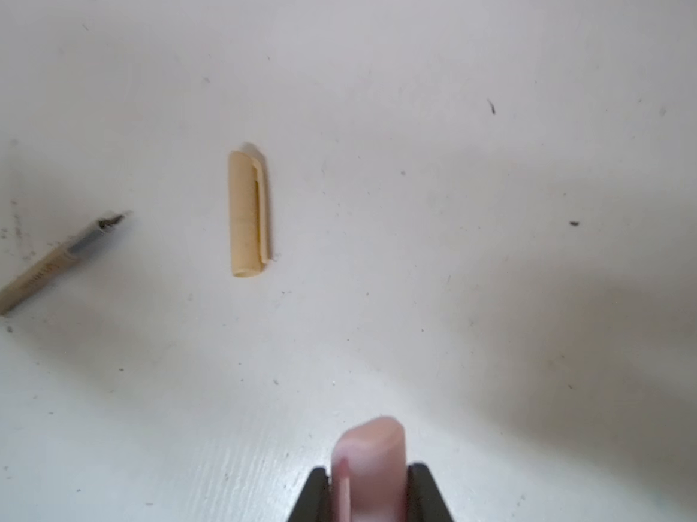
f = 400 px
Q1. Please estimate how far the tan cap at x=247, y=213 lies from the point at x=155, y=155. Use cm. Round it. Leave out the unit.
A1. 8

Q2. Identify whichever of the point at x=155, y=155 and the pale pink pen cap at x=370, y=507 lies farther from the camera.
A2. point at x=155, y=155

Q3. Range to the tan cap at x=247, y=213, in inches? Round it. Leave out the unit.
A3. 8

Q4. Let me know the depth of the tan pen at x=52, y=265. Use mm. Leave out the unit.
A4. 245

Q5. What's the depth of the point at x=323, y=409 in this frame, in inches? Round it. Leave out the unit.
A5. 7

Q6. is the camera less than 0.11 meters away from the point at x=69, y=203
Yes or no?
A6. No.

